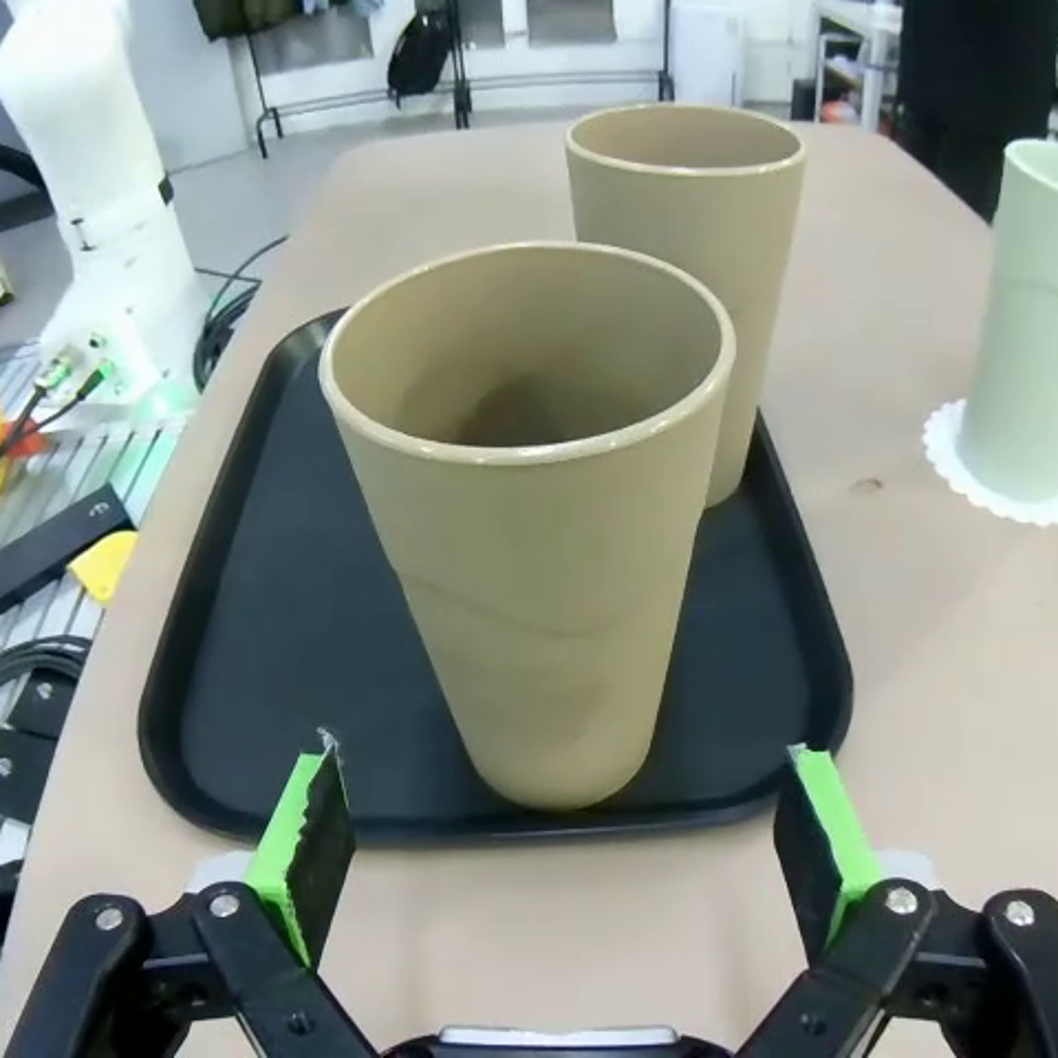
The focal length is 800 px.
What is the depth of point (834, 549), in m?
0.331
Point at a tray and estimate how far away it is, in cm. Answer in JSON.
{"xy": [287, 644], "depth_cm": 30.9}
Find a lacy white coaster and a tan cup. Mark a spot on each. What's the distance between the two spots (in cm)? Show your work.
Lacy white coaster: at (944, 428), depth ~ 38.3 cm
Tan cup: at (527, 395), depth ~ 21.5 cm
Offset across the image ~ 21.5 cm
Depth offset = 38.3 - 21.5 = 16.8 cm
Total distance = sqrt(offset across the image**2 + depth offset**2) = sqrt(21.5**2 + 16.8**2) = 27.3 cm
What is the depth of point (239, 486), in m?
0.371
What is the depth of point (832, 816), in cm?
11.0
